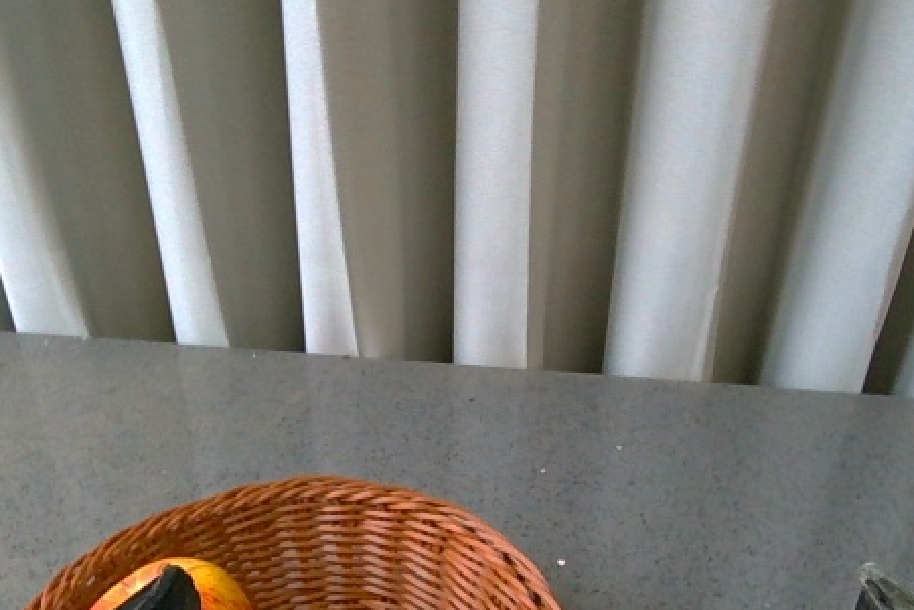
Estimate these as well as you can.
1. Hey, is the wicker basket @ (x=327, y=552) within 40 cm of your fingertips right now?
yes
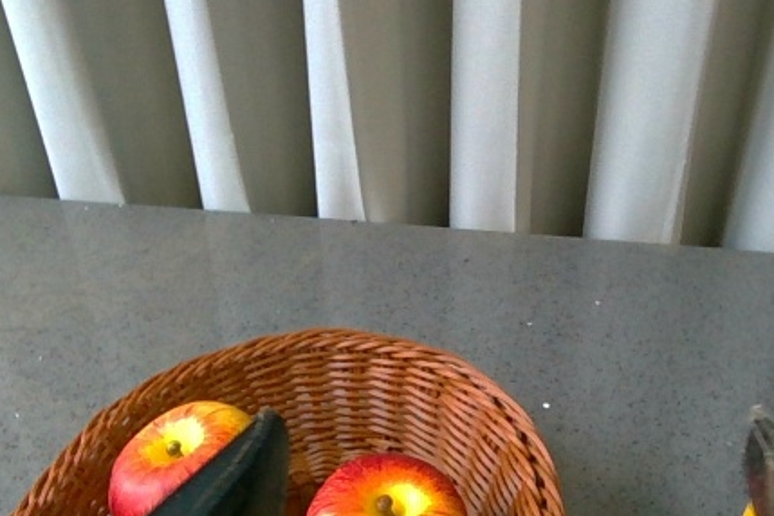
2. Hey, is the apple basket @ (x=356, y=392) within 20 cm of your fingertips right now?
no
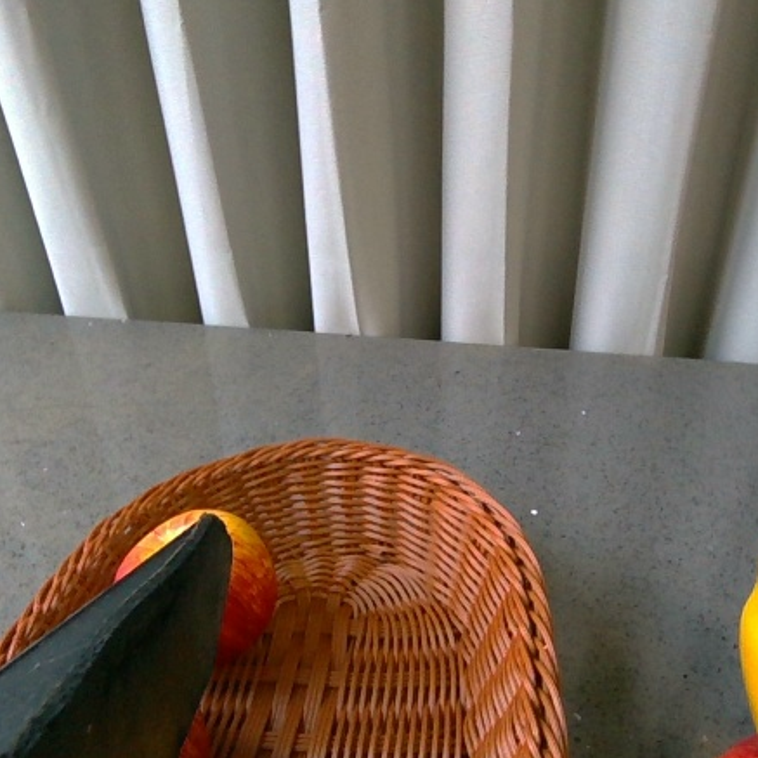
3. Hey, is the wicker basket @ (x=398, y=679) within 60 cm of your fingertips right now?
yes
